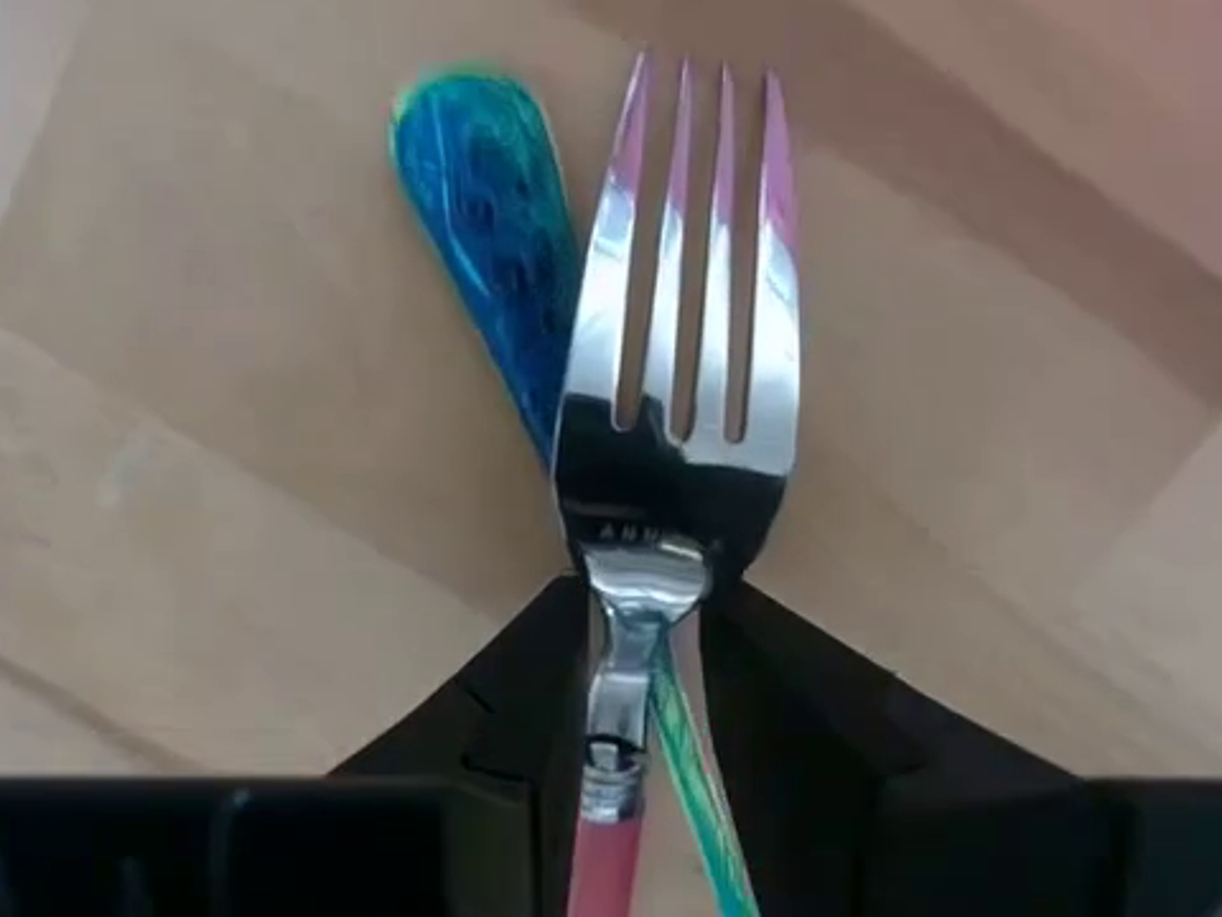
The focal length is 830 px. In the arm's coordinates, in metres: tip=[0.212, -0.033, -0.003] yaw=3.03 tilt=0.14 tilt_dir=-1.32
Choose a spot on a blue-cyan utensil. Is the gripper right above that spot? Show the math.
Blue-cyan utensil: at (492, 217)
Going straight down, the gripper lands at: (654, 605)
Error right in the image ≈ -0.021 m
Error up in the image ≈ 0.049 m
Image right, in the arm's axes = (cos(yaw), sin(yaw)) = (cos(3.03), sin(3.03)) = (-0.994, 0.111)
Image up, in the arm's axes = (-sin(yaw), cos(yaw)) = (-0.111, -0.994)
Move = error right × image right + error up × image up = -0.021 × (-0.994, 0.111) + 0.049 × (-0.111, -0.994) = (0.015, -0.051) m
New position = tip + move = (0.212, -0.033) + (0.015, -0.051) = (0.227, -0.084) m
Length of the move = √(0.015² + (-0.051)²) = 0.053 m
Lined up (within 0.02 m)? 0.053 ≥ 0.02, so no
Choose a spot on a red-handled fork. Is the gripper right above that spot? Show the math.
Red-handled fork: at (660, 383)
Going straight down, the gripper lands at: (654, 605)
Error right in the image ≈ 0.000 m
Error up in the image ≈ 0.030 m
Image right, in the arm's axes = (cos(yaw), sin(yaw)) = (cos(3.03), sin(3.03)) = (-0.994, 0.111)
Image up, in the arm's axes = (-sin(yaw), cos(yaw)) = (-0.111, -0.994)
Move = error right × image right + error up × image up = 0.000 × (-0.994, 0.111) + 0.030 × (-0.111, -0.994) = (-0.003, -0.030) m
New position = tip + move = (0.212, -0.033) + (-0.003, -0.030) = (0.209, -0.063) m
Length of the move = √((-0.003)² + (-0.030)²) = 0.030 m
Lined up (within 0.02 m)? 0.030 ≥ 0.02, so no
